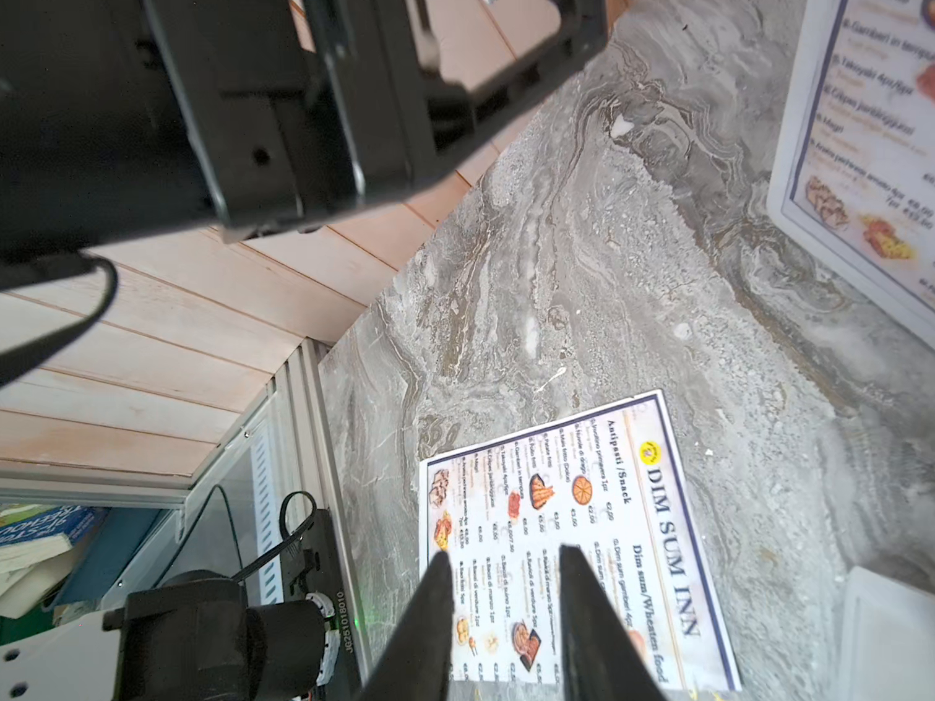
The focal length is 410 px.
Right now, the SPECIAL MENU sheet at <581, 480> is 181 millimeters from the gripper tips.
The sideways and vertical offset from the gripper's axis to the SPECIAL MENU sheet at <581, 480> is 44 millimeters right and 108 millimeters down.
